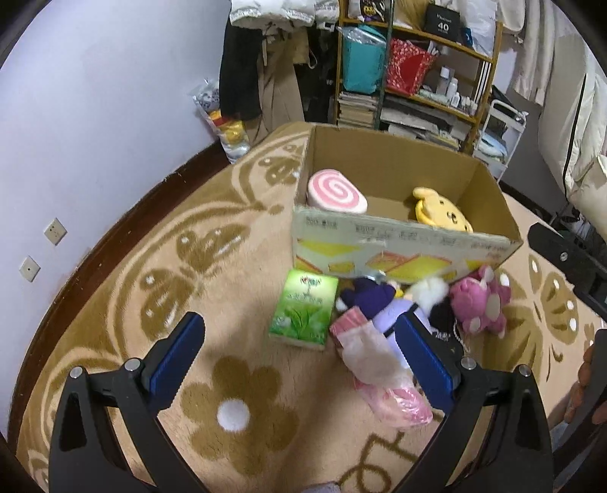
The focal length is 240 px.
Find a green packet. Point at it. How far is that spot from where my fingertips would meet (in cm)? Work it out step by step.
Where the fingertips would meet: at (299, 308), depth ≈ 13.1 cm
Green packet: at (302, 315), depth ≈ 21.0 cm
Ahead = object depth − fingertip depth = 21.0 − 13.1 = 7.9 cm
Right of the fingertips ≈ 0.2 cm
Down from the fingertips ≈ 2.8 cm
Straight-line distance = √(ahead² + right² + down²) = √(7.9² + 0.2² + 2.8²) = 8.4 cm
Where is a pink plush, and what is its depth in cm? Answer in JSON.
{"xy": [479, 297], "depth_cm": 18.3}
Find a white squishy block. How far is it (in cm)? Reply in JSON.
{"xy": [329, 189], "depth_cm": 26.3}
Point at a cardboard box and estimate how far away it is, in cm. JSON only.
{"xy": [384, 240], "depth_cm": 19.2}
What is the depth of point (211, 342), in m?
0.219
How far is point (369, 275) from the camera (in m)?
0.250
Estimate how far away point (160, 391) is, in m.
0.058
